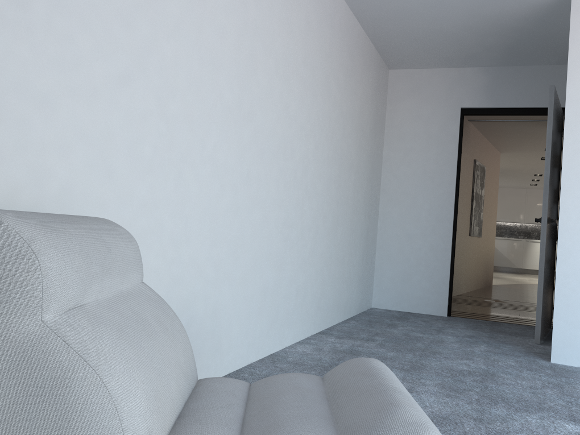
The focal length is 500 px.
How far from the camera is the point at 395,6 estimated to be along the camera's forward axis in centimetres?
375

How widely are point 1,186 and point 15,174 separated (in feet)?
0.16

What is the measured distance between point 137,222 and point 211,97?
0.69 m

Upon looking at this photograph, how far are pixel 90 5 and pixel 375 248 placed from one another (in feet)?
12.8

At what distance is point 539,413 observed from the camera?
6.99 feet

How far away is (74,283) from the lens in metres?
0.91

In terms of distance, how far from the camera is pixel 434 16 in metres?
3.84

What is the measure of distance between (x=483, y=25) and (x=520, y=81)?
103cm

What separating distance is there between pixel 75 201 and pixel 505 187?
14.5m

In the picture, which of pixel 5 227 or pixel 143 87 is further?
pixel 143 87

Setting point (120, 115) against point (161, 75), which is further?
point (161, 75)

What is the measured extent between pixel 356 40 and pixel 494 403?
118 inches

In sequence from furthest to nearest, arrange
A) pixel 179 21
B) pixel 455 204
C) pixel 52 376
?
pixel 455 204, pixel 179 21, pixel 52 376

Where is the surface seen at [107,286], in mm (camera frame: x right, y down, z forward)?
(-369, 141, 1069)

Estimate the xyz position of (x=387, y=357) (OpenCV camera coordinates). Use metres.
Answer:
(0.59, 0.86, 3.01)

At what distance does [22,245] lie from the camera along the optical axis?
2.78 ft

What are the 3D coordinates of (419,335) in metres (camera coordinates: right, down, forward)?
(0.99, 0.91, 3.76)

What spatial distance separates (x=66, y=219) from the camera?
3.52 ft

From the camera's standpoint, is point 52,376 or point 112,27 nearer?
point 52,376

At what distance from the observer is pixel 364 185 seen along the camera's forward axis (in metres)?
4.58

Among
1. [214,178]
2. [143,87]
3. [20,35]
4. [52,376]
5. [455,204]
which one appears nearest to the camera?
[52,376]

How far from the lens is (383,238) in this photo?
5108mm

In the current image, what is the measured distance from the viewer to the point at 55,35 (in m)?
1.51
